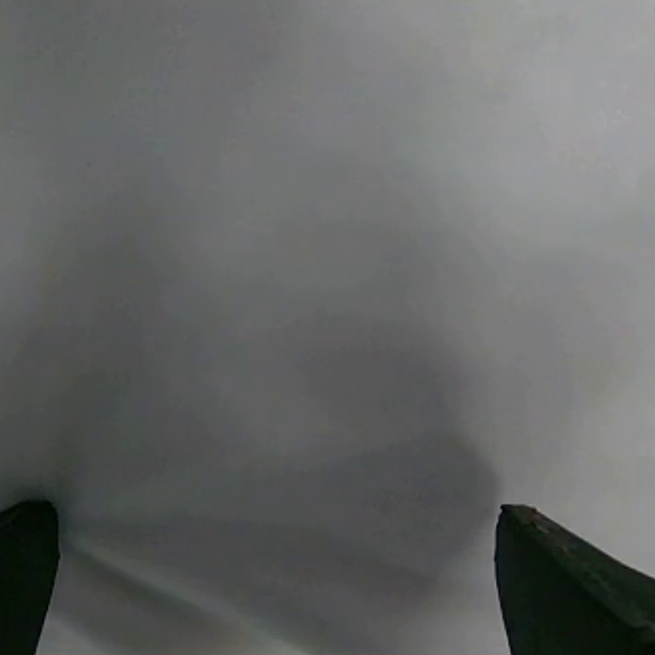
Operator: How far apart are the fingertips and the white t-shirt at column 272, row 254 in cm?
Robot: 5 cm
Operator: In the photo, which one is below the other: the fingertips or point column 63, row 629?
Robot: point column 63, row 629
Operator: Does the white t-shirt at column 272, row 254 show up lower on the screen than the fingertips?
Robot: no
